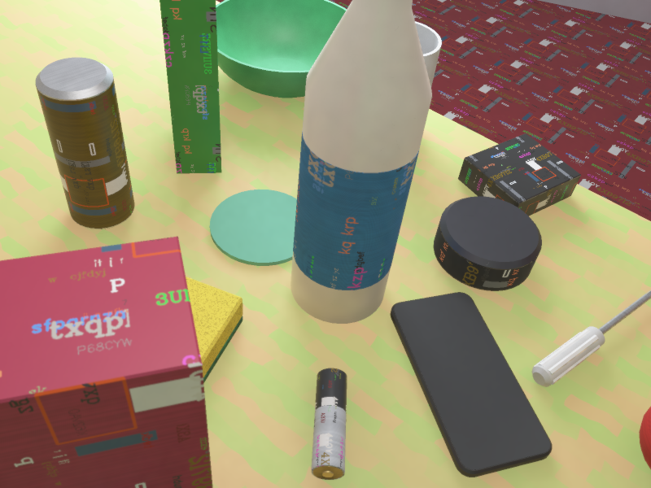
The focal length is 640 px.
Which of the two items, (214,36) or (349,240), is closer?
(349,240)

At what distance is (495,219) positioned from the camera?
0.540 metres

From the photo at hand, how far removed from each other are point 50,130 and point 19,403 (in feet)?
1.038

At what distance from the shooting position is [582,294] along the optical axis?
53.7 centimetres

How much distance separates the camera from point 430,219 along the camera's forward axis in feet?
1.918

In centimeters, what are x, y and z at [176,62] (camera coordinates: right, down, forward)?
(-11.9, -14.5, 51.4)

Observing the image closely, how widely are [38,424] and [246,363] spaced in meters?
0.252

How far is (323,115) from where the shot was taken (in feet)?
1.214

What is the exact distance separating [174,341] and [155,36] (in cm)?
62.9

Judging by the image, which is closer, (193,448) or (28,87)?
(193,448)

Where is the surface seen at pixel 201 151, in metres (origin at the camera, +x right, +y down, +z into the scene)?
(-0.112, -0.083, 0.581)

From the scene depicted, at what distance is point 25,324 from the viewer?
22.0 centimetres

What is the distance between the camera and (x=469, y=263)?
51.0 centimetres

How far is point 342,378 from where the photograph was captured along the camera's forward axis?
1.436 ft

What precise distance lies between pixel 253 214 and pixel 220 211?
0.093 feet

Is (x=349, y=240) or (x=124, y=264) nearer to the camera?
(x=124, y=264)

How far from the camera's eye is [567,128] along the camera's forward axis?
2291 mm

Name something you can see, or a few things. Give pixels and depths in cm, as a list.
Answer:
- bowl (273, 41): 75.5 cm
- phone (469, 385): 45.5 cm
- battery (329, 424): 41.1 cm
- box (519, 174): 59.6 cm
